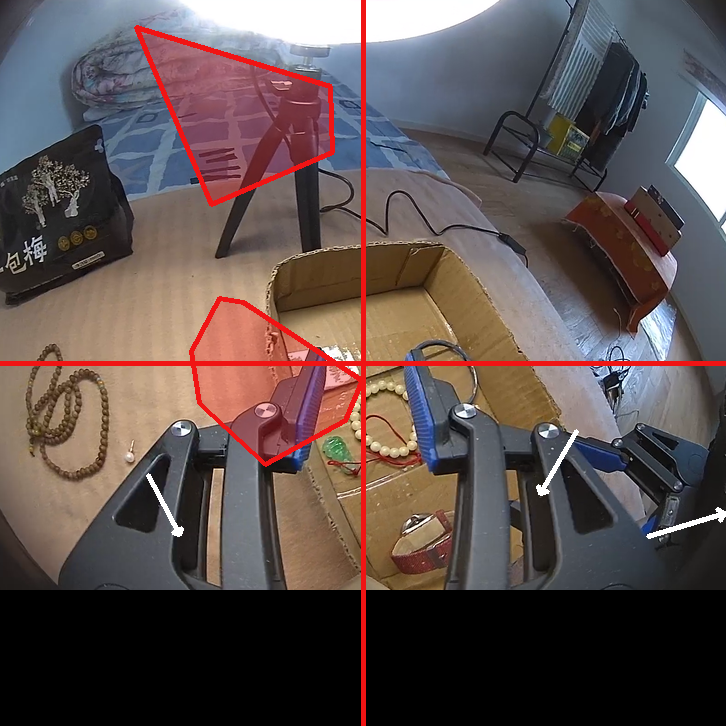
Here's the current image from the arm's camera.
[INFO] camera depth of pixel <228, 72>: 59.1 centimeters
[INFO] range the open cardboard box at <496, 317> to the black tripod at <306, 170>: 19.2 centimeters
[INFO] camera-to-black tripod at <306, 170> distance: 19.7 centimeters
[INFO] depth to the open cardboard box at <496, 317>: 22.0 centimeters
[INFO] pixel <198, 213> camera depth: 29.2 centimeters
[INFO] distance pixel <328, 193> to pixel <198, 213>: 17.4 centimeters
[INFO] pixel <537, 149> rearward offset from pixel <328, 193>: 93.0 centimeters
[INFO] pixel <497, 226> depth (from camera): 105.2 centimeters
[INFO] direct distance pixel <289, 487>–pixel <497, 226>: 115.2 centimeters
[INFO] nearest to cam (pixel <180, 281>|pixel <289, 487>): pixel <289, 487>
